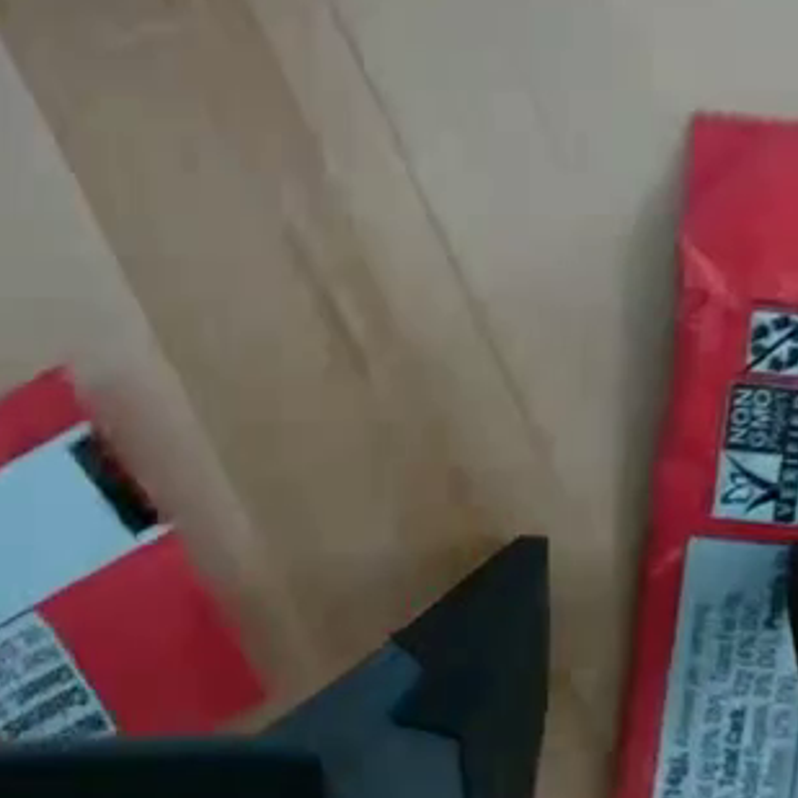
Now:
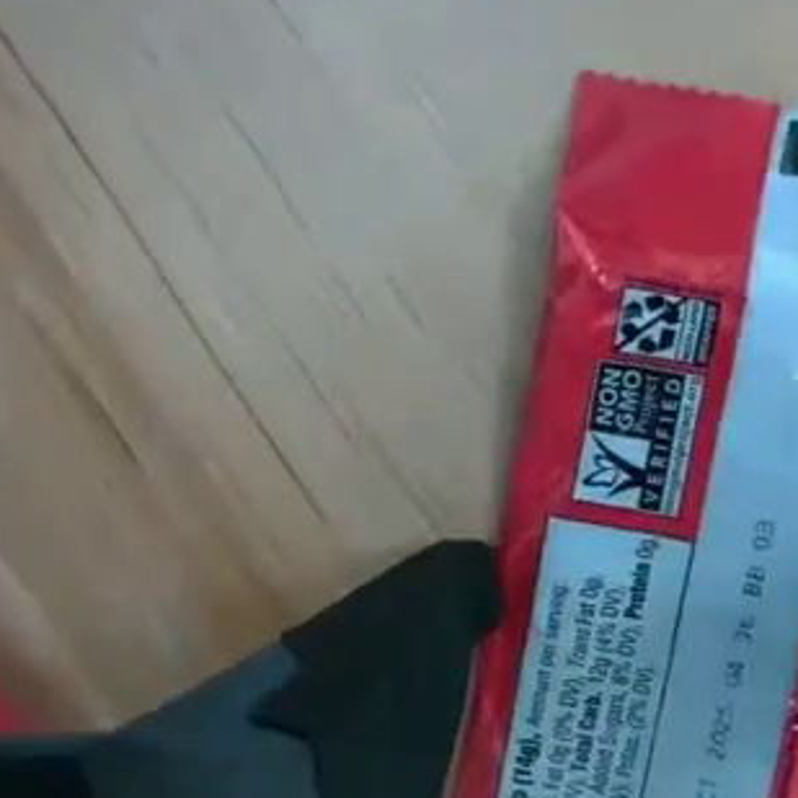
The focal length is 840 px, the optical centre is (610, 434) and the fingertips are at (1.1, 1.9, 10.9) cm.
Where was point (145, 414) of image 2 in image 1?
[386, 337]
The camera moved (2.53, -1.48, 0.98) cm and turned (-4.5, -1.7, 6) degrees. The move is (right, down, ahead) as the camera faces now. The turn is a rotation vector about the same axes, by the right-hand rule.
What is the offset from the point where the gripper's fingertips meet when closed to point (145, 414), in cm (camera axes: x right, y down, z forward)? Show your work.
Match in image 1: (386, 337)
Lens distortion: small
Without the rotation = (386, 337) rotated by (4.5, 1.7, -6) degrees = (398, 293)
Disparity in x = 398 - 145 = 253 px
Pixels from centre = 398 - 610 = -212 px
Depth = (focal length * move right - pixels from centre * move ahead) / disparity = (840 * 2.53 - (-212) * 0.98) / 253 = (2125.2 - (-207.76)) / 253 = 2332.96 / 253 = 9.2 cm
Right of the camera = (x - centre x) * depth / focal length = (145 - 610) * 9.2 / 840 = -5.1 cm
Down from the camera = (y - centre y) * depth / focal length = (414 - 434) * 9.2 / 840 = -0.2 cm
From the fingertips = (right, down, depth) - fingertips = (-5.1, -0.2, 9.2) - (1.1, 1.9, 10.9) = (-6.2, -2.1, -1.7) cm
If I closed now, would that point be between the fingertips? no
